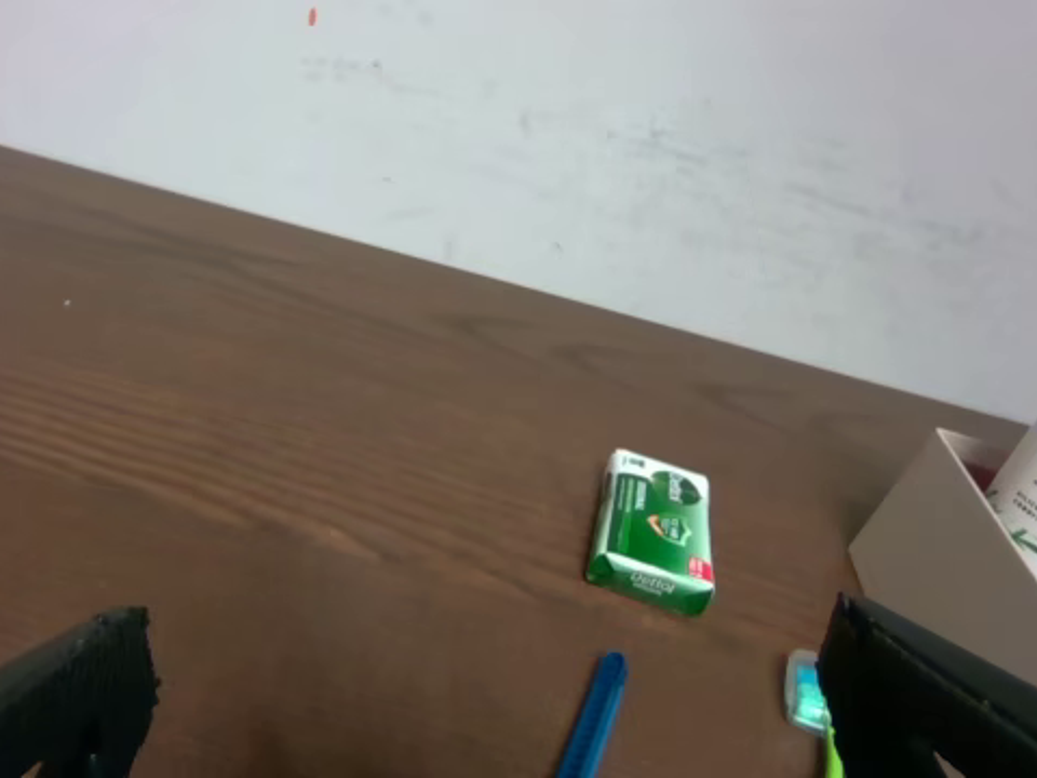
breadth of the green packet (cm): 5.6
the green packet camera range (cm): 33.1
